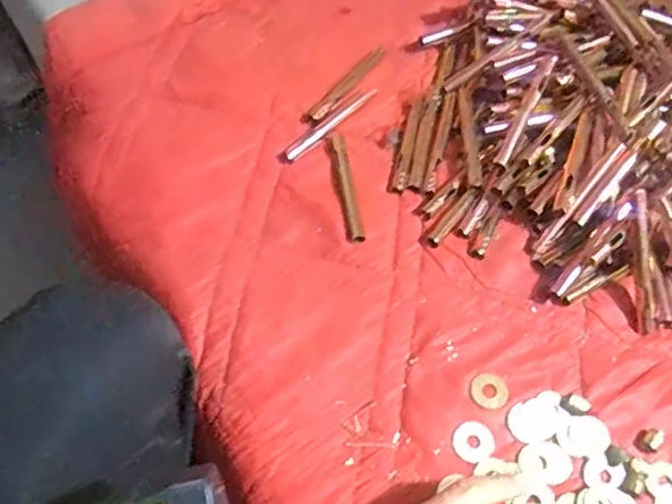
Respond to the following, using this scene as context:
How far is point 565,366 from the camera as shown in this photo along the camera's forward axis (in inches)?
15.07

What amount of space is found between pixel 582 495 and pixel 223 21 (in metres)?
0.428

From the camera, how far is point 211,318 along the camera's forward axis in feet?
1.261

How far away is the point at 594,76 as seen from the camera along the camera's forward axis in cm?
45.4

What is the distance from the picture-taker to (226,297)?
39.1cm

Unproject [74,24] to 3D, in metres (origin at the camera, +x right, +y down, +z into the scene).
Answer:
(-0.212, -0.184, 0.517)

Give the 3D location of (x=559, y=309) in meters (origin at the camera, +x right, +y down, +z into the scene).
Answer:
(0.140, 0.036, 0.401)

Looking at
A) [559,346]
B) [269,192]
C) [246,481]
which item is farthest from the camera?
[269,192]

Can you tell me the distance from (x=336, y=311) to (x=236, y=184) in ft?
0.379

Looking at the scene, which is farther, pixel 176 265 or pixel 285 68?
pixel 285 68

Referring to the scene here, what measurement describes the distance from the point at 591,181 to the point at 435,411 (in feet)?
0.597

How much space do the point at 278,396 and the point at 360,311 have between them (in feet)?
0.239

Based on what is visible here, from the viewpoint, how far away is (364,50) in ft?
1.624

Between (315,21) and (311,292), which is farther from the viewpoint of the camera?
(315,21)

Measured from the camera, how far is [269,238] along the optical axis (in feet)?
1.359

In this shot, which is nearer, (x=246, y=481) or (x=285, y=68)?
(x=246, y=481)

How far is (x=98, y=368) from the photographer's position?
0.327 metres

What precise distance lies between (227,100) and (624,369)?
327 millimetres

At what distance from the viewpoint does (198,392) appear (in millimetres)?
371

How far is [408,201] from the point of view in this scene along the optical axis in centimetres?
43.2

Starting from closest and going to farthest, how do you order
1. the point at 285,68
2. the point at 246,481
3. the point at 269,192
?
the point at 246,481 → the point at 269,192 → the point at 285,68

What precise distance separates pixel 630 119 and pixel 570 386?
0.190m

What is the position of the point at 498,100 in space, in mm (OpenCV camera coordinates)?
(116, -108, 455)
